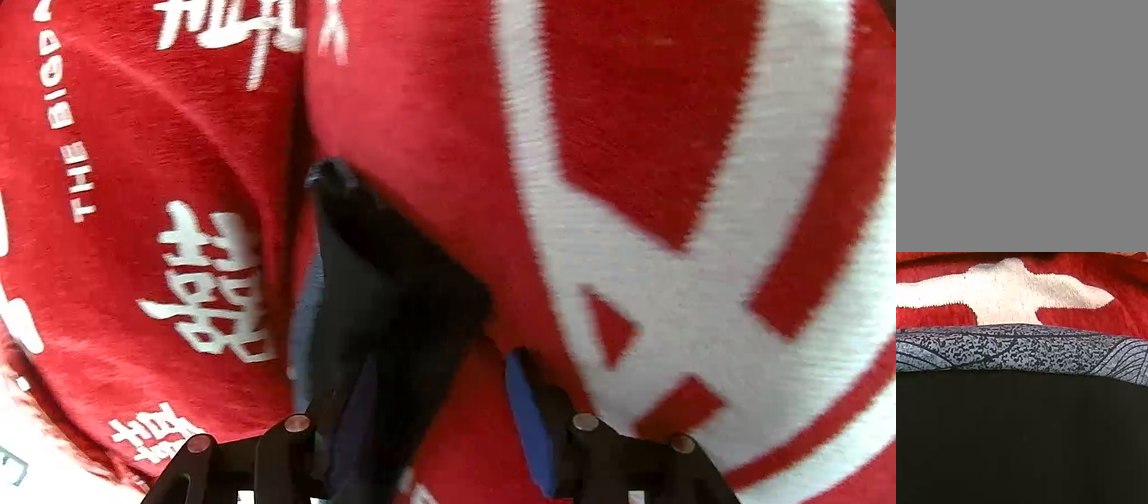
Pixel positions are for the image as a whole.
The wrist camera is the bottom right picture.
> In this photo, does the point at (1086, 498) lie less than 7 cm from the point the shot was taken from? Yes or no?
no
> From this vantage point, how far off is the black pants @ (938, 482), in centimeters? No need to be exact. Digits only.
12
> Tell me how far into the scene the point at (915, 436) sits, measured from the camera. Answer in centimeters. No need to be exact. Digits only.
13
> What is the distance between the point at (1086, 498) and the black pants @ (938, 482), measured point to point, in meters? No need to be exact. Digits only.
0.08
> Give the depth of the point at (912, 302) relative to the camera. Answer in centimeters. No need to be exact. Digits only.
16
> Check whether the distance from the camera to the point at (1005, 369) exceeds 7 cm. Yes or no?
yes
